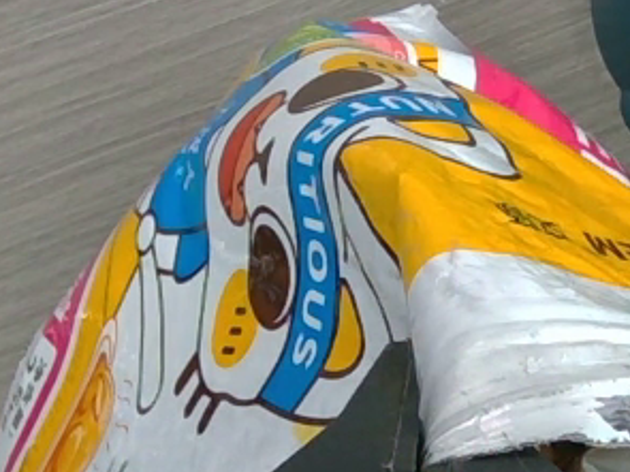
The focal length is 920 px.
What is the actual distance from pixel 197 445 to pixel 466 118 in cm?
8.4

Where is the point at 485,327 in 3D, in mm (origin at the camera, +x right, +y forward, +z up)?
(21, 111, -11)

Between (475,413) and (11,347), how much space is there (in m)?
0.369

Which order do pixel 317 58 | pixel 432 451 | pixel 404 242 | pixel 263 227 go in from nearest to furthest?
pixel 432 451 → pixel 404 242 → pixel 263 227 → pixel 317 58

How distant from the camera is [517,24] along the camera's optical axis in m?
0.449

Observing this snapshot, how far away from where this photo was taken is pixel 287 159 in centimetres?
18.5

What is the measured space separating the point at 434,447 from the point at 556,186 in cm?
8.0

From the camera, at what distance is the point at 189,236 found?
0.708 ft

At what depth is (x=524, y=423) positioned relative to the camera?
99 mm

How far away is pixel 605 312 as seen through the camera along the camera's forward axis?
4.57 inches

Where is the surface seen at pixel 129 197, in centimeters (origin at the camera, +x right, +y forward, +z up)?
(-8.5, 44.8, 1.8)

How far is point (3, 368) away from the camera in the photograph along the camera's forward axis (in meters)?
0.434

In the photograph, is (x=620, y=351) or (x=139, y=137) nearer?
(x=620, y=351)

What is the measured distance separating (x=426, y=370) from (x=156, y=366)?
4.21 inches

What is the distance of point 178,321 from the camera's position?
20.7 centimetres

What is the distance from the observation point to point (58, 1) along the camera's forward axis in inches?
18.66

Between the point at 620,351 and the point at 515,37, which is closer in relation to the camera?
the point at 620,351

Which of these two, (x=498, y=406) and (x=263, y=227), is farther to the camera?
(x=263, y=227)

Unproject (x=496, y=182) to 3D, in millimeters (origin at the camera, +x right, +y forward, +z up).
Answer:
(31, 156, 9)

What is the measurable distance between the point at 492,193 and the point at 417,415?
50 millimetres

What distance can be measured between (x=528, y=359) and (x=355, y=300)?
0.167 feet

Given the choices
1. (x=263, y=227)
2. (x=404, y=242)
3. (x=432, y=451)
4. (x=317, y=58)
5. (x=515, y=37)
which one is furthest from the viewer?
(x=515, y=37)

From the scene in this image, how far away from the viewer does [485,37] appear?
0.449 metres
